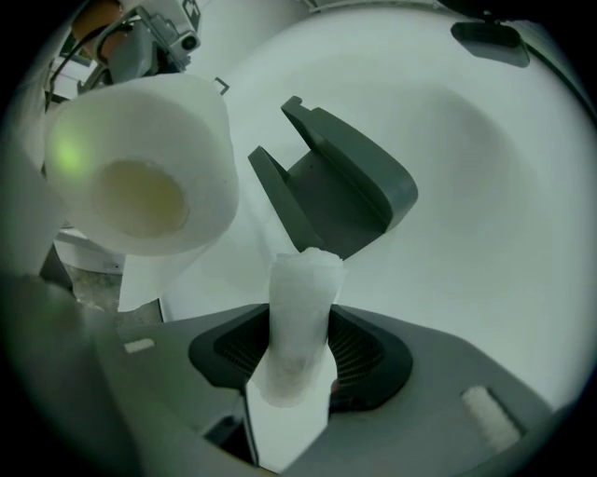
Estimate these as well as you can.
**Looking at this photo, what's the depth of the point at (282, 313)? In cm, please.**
roughly 8.5 centimeters

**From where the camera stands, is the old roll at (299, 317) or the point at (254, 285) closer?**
the old roll at (299, 317)

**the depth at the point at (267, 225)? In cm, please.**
roughly 22.8 centimeters

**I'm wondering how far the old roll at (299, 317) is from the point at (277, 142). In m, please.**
roughly 0.292 meters

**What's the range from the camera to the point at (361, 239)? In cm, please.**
roughly 15.7 centimeters

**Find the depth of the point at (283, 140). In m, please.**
roughly 0.240 meters

